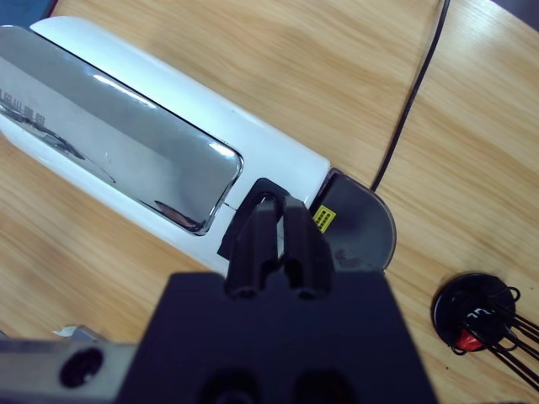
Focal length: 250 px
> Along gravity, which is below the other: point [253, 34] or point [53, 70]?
point [253, 34]
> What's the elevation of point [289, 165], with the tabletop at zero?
approx. 0.217 metres
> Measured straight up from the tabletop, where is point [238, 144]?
approx. 0.219 metres
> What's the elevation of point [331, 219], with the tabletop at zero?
approx. 0.171 metres
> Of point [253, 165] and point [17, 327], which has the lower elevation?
point [17, 327]
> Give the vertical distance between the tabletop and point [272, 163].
approx. 0.220 metres
